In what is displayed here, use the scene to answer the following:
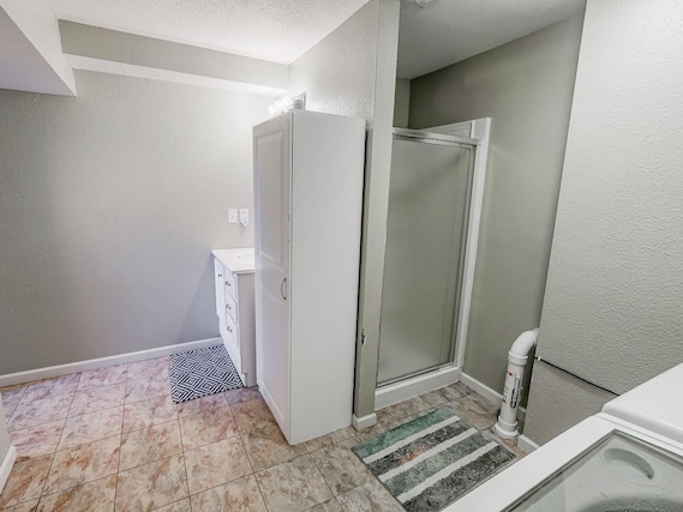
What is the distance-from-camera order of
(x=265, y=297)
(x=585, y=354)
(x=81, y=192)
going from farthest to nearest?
(x=81, y=192) > (x=265, y=297) > (x=585, y=354)

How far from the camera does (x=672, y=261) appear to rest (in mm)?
1388

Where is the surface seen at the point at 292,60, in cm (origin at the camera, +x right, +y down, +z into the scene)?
(-39, -153, 267)

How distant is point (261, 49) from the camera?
96.9 inches

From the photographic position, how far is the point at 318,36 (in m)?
2.22

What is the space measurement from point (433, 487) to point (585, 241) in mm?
1432

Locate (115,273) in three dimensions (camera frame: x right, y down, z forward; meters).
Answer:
(-1.82, 0.15, 2.72)

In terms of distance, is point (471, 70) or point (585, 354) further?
point (471, 70)

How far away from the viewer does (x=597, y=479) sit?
0.78 metres

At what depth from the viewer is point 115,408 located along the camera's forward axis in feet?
7.52

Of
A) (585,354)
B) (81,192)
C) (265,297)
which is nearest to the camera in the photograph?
(585,354)

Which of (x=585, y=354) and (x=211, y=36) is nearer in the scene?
(x=585, y=354)

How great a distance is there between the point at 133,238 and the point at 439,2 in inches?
105

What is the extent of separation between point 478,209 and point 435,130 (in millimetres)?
749

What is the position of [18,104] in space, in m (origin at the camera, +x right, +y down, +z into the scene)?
(-2.17, -1.02, 2.26)

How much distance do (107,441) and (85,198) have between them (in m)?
1.71

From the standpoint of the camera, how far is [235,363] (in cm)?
272

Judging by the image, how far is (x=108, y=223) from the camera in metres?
2.64

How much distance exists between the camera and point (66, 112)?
7.83 feet

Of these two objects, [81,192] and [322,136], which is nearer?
[322,136]

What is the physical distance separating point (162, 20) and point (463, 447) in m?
3.14

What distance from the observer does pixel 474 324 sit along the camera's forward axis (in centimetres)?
262

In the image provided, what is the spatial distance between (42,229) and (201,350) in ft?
5.03
